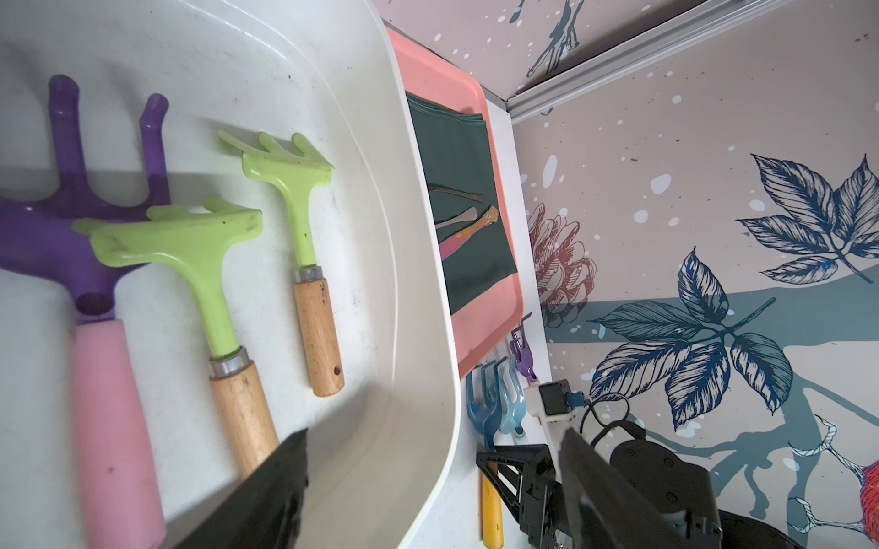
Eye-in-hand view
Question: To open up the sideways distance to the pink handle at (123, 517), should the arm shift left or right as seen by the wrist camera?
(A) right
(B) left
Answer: A

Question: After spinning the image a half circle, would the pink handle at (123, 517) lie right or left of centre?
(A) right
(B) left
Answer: A

